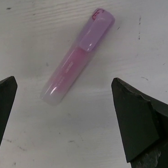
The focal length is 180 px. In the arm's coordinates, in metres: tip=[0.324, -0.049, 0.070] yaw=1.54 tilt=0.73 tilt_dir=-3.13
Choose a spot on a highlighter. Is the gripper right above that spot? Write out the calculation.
Highlighter: pixel (77, 57)
Spot straight below the gripper: (67, 70)
Error right in the image ~ 0.013 m
Error up in the image ~ 0.015 m
Image right, in the arm's axes = (cos(yaw), sin(yaw)) = (cos(1.54), sin(1.54)) = (0.031, 1.000)
Image up, in the arm's axes = (-sin(yaw), cos(yaw)) = (-1.000, 0.031)
Move = error right * image right + error up * image up = 0.013 * (0.031, 1.000) + 0.015 * (-1.000, 0.031) = (-0.015, 0.013) m
Target = tip + move = (0.324, -0.049) + (-0.015, 0.013) = (0.309, -0.036) m
Length of the move = sqrt((-0.015)**2 + 0.013**2) = 0.01985 m
Lined up (within 0.02 m)? 0.01985 < 0.02, so yes
